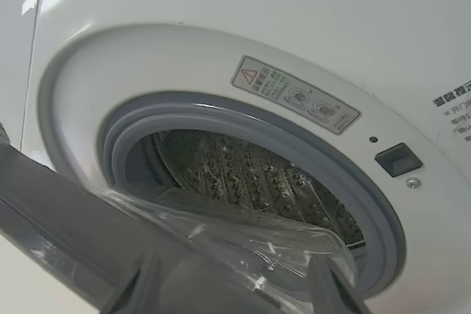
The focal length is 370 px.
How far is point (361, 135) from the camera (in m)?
0.234
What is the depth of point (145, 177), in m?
0.450
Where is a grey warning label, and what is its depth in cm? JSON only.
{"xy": [265, 80], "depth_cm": 23.0}
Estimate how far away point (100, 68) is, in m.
0.280
